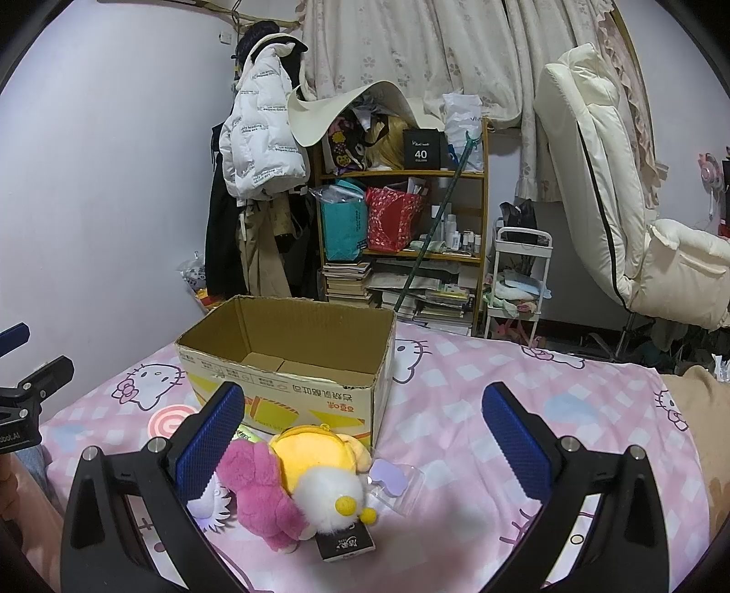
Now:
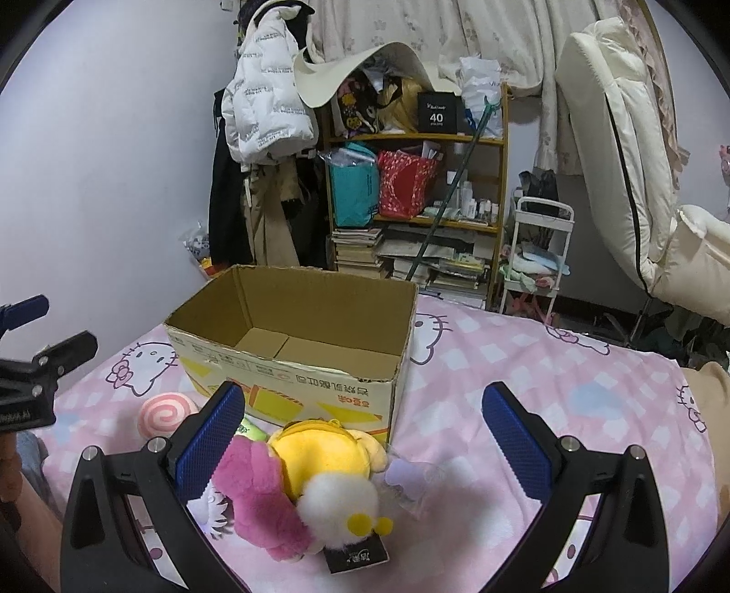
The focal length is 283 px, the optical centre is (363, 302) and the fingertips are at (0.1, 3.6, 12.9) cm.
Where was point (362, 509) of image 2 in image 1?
[350, 494]
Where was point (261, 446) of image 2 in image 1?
[263, 445]
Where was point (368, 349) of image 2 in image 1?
[355, 370]
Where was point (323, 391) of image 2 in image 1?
[315, 399]
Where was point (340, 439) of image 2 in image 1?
[330, 440]
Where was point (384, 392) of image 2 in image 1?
[365, 397]
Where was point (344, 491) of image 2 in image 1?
[334, 480]
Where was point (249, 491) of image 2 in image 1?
[252, 484]
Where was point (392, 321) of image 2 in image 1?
[373, 342]
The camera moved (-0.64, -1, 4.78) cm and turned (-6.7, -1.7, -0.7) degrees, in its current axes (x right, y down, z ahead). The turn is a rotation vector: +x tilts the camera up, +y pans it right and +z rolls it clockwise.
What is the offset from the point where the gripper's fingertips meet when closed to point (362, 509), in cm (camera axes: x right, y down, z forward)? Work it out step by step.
Match in image 1: (350, 494)
Lens distortion: too large to triangulate
Depth ≈ 14.5 cm
Right of the camera ≈ 0.0 cm
Down from the camera ≈ 13.2 cm
From the fingertips = (right, down, depth) − fingertips = (0.0, 13.2, 14.5) − (0.1, 3.6, 12.9) = (-0.1, 9.6, 1.6) cm
Between the fingers? no
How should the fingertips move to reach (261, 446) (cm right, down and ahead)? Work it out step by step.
Match in image 1: (263, 445)
Lens distortion: large, but it mostly cancels out here
Without the rotation = (263, 445) rotated by (6.7, 1.7, 0.7) degrees = (276, 403)
Disparity in y = 403 − 446 = -43 px
Pixels from centre = 403 − 302 = 101 px
Depth = (focal length × move down − pixels from centre × move ahead) ÷ disparity = (283 × (-1) − 101 × 4.78) ÷ (-43) = (-283 − 482.78) ÷ (-43) = -765.78 ÷ (-43) = 17.8 cm
Right of the camera ≈ -7.5 cm
Down from the camera ≈ 10.6 cm
From the fingertips = (right, down, depth) − fingertips = (-7.5, 10.6, 17.8) − (0.1, 3.6, 12.9) = (-7.6, 7.0, 4.9) cm
Between the fingers? no
